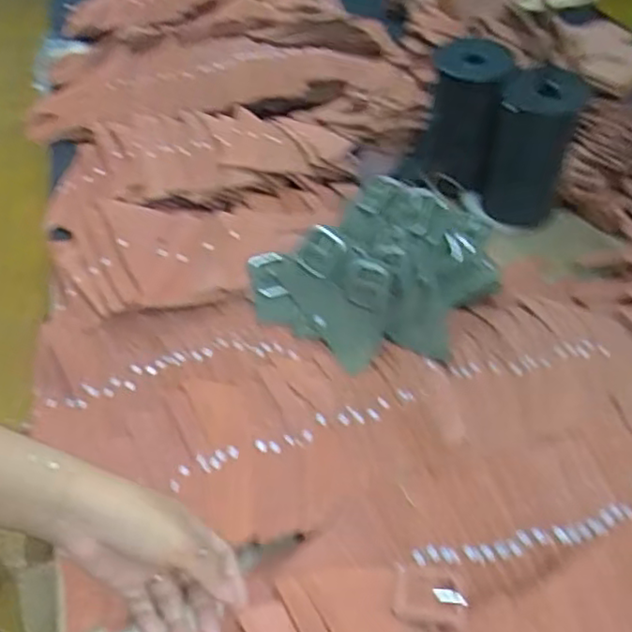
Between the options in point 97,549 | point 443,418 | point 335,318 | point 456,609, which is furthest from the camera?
point 335,318

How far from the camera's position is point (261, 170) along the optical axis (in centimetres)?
85.4

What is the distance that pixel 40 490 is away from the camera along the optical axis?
403mm

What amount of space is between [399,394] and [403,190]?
0.221m

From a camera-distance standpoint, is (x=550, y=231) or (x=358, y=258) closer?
(x=358, y=258)

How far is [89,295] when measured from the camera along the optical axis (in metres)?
0.734

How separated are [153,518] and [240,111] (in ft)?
2.193

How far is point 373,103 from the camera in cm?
93.3

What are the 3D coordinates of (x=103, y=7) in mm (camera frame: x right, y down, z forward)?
(-378, -549, 1186)

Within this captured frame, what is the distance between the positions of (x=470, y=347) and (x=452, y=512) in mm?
177

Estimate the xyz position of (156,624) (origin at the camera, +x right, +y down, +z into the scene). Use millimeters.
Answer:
(-113, 218, 470)

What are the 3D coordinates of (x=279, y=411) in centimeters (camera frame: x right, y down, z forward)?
(-3.4, 9.1, 63.6)

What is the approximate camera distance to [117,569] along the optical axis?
0.454 metres

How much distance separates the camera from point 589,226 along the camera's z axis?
0.838 m

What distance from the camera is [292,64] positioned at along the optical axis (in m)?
1.028

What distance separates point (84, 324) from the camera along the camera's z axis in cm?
71.4

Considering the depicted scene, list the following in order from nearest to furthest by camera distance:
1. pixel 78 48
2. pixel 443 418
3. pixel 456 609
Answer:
pixel 456 609, pixel 443 418, pixel 78 48

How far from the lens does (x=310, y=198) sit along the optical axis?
0.855m

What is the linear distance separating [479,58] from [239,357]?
43.8 centimetres

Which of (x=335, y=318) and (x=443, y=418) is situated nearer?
(x=443, y=418)

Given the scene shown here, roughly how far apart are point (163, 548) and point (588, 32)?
3.466 ft

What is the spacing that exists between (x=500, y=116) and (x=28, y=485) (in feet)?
2.094

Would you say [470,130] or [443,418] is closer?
[443,418]
